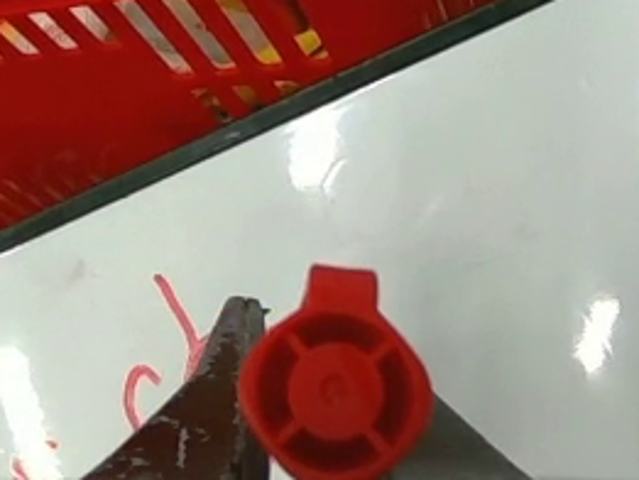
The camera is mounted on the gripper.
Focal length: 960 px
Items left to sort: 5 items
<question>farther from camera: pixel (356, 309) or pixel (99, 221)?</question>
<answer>Pixel (99, 221)</answer>
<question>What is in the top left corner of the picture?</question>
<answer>It is a red plastic basket or crate with slots in its side.</answer>
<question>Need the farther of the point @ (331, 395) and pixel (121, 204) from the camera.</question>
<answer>Pixel (121, 204)</answer>
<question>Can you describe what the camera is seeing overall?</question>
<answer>A red plastic piece with a round, spoked end and a small tab is near the gripper's dark jaws, above a shiny white surface. The surface has some red handwritten strokes on it and reflects bright light. A red slotted plastic container lies past the dark edge of the surface.</answer>
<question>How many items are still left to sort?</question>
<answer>5 items.</answer>
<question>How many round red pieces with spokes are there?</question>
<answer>Just one.</answer>
